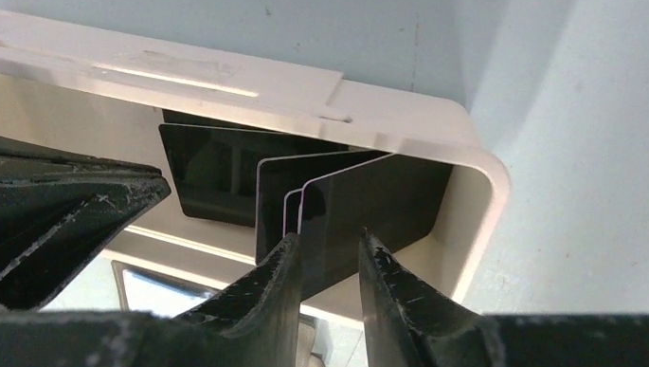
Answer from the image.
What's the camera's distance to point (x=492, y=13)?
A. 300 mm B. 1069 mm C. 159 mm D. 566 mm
C. 159 mm

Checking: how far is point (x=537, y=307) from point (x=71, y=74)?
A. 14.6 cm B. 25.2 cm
B. 25.2 cm

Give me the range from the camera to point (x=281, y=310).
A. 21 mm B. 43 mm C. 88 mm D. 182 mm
C. 88 mm

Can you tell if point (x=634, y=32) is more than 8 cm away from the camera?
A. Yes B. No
A. Yes

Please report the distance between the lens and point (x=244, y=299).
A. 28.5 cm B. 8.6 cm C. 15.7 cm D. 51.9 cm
B. 8.6 cm

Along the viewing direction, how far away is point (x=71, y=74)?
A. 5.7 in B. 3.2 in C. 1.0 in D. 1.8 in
A. 5.7 in

